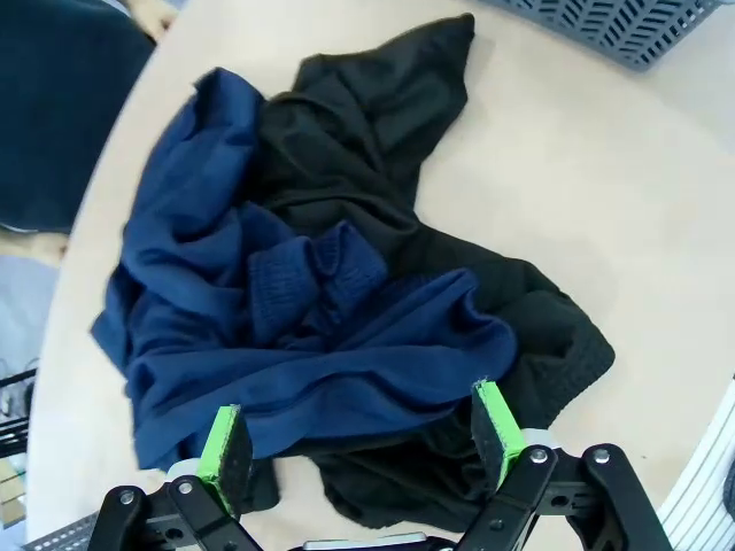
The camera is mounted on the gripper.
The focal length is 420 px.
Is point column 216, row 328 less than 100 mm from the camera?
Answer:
Nope
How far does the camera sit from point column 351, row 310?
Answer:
237 mm
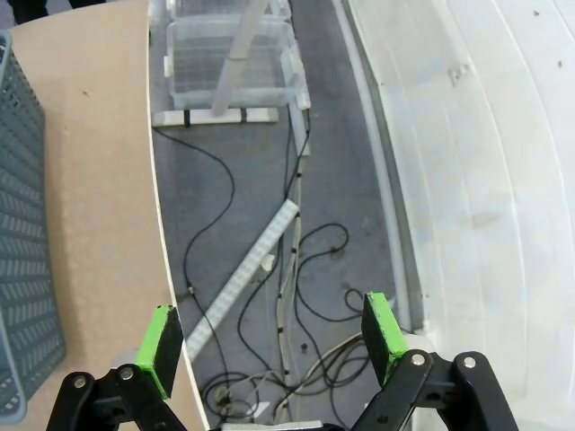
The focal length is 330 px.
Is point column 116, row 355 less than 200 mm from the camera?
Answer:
Nope
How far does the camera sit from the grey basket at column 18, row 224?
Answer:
197 mm
